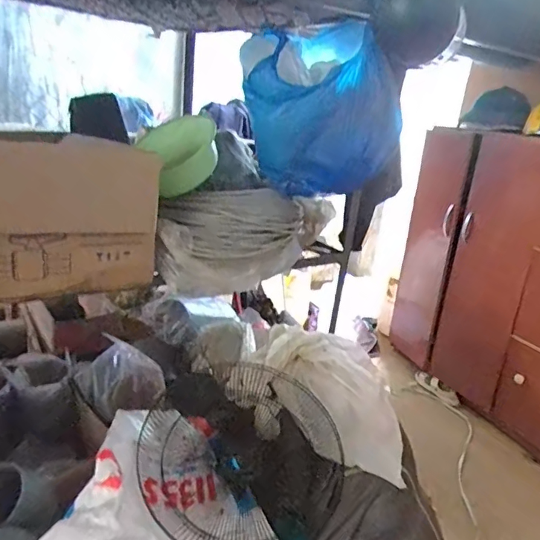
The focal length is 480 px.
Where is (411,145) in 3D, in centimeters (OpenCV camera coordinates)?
(82.2, -72.7, 278.3)

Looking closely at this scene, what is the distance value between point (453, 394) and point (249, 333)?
100.5 centimetres

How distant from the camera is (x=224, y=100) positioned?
280.8 cm

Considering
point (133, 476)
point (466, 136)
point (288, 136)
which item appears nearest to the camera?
point (133, 476)

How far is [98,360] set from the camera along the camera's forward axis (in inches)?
54.40

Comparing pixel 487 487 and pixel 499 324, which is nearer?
pixel 487 487

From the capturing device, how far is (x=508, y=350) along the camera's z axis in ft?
6.027

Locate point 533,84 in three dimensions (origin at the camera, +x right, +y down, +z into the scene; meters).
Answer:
(1.139, -0.802, 2.068)

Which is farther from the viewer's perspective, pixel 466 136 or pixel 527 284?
pixel 466 136

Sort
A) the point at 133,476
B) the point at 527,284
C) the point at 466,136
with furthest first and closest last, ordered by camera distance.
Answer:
1. the point at 466,136
2. the point at 527,284
3. the point at 133,476

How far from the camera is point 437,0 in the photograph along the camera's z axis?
1.100 m

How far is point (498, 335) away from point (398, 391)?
0.501 meters

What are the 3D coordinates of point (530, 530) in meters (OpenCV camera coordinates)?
(0.809, 0.809, 1.482)

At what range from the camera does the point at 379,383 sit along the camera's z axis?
46.48 inches

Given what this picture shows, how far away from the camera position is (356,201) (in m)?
1.260

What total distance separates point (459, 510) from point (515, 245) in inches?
37.79

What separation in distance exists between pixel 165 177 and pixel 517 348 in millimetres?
1489

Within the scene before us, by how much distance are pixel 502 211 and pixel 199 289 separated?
1.322 metres

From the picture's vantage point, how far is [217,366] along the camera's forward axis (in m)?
1.274

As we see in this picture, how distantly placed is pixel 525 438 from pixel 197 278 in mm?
1467

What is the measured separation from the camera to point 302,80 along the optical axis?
1.024m

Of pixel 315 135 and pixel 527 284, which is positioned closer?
pixel 315 135

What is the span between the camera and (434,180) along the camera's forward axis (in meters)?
2.350
